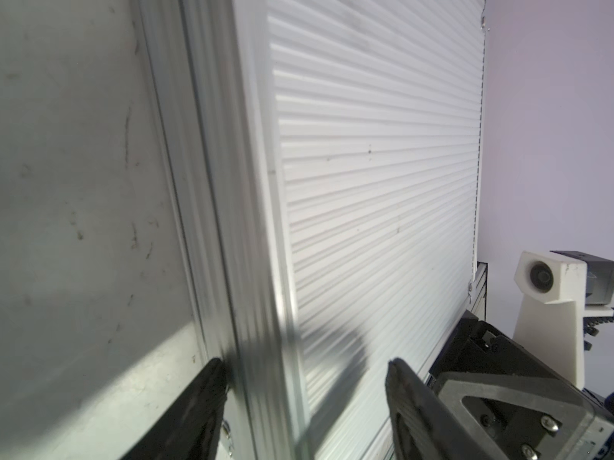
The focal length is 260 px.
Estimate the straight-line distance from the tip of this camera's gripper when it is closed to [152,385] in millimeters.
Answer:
66

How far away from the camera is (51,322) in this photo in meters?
0.084

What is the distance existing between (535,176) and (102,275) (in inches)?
23.77

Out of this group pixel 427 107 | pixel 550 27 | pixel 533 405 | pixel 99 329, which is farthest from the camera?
pixel 550 27

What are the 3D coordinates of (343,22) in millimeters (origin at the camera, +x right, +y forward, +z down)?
(10, 69, -53)

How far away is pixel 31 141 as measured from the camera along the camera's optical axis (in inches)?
3.03

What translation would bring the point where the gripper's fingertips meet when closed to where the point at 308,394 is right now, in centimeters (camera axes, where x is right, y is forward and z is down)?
(-0.1, -1.4, -0.1)

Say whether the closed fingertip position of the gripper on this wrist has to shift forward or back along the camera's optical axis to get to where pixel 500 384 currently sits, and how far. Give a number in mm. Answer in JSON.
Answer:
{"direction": "forward", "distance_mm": 69}

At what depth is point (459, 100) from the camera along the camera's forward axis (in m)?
0.152

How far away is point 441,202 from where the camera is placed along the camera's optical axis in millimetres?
142

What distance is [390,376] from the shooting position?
88mm

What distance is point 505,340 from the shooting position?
0.711ft

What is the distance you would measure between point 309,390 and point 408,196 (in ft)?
0.253

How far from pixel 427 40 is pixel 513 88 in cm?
46.2

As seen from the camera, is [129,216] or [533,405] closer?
[129,216]

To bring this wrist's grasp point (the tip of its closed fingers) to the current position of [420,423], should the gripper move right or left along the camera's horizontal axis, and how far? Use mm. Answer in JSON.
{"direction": "right", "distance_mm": 27}

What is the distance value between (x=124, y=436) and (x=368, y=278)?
109mm

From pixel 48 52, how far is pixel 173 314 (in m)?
0.091

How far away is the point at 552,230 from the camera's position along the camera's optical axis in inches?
18.03

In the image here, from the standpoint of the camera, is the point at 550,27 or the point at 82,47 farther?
the point at 550,27

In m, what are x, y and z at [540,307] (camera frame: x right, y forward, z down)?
(0.188, 0.205, 0.058)

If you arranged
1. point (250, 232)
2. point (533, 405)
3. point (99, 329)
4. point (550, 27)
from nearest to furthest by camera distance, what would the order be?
point (250, 232) < point (99, 329) < point (533, 405) < point (550, 27)

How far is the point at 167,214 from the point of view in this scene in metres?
0.104

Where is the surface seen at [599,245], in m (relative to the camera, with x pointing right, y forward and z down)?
(0.491, 0.424, 0.024)

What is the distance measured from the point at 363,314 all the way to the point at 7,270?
4.35 inches

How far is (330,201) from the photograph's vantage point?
0.073m

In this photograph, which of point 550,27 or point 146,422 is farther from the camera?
point 550,27
